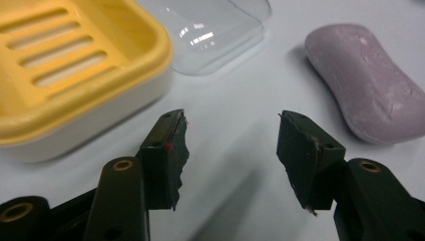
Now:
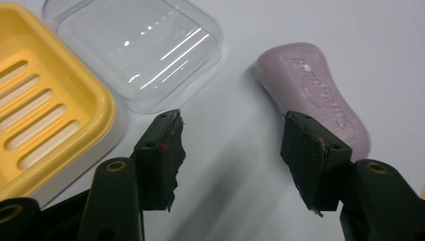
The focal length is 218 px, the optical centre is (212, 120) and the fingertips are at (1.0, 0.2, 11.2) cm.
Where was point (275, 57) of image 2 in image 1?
[329, 30]
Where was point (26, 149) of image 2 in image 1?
[56, 88]
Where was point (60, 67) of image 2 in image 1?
[108, 15]
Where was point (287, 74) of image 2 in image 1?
[344, 45]
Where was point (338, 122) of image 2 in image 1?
[404, 88]
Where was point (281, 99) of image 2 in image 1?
[336, 70]
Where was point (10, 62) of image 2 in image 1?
[49, 8]
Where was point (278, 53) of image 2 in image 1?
[332, 27]
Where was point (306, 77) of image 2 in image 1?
[363, 49]
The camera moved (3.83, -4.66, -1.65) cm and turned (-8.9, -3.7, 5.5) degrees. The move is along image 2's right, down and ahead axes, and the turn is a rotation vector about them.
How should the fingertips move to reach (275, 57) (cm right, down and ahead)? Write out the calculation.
Match in image 1: (329, 30)
Lens distortion: small
With the camera's turn undone = (329, 30) rotated by (8.9, 3.7, -5.5) degrees = (347, -31)
Parallax in y = -31 − 57 = -88 px
Pixels from centre = -31 − 120 = -151 px
Depth = (focal length × move down − pixels from centre × move ahead) ÷ parallax = (218 × (-4.66) − (-151) × (-1.65)) ÷ (-88) = (-1015.88 − 249.15) ÷ (-88) = -1265.03 ÷ (-88) = 14.4 cm
Right of the camera = (x − centre x) × depth ÷ focal length = (275 − 212) × 14.4 ÷ 218 = 4.2 cm
Down from the camera = (y − centre y) × depth ÷ focal length = (57 − 120) × 14.4 ÷ 218 = -4.2 cm
From the fingertips = (right, down, depth) − fingertips = (4.2, -4.2, 14.4) − (1.0, 0.2, 11.2) = (3.2, -4.4, 3.2) cm
Between the fingers? no
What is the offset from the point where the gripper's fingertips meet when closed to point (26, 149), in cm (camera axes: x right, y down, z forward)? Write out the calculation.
Match in image 1: (56, 88)
Lens distortion: small
With the camera's turn undone = (56, 88) rotated by (8.9, 3.7, -5.5) degrees = (68, 69)
Parallax in y = 69 − 149 = -80 px
Pixels from centre = 69 − 120 = -51 px
Depth = (focal length × move down − pixels from centre × move ahead) ÷ parallax = (218 × (-4.66) − (-51) × (-1.65)) ÷ (-80) = (-1015.88 − 84.15) ÷ (-80) = -1100.03 ÷ (-80) = 13.8 cm
Right of the camera = (x − centre x) × depth ÷ focal length = (26 − 212) × 13.8 ÷ 218 = -11.8 cm
Down from the camera = (y − centre y) × depth ÷ focal length = (149 − 120) × 13.8 ÷ 218 = 1.8 cm
From the fingertips = (right, down, depth) − fingertips = (-11.8, 1.8, 13.8) − (1.0, 0.2, 11.2) = (-12.8, 1.6, 2.6) cm
Between the fingers? no
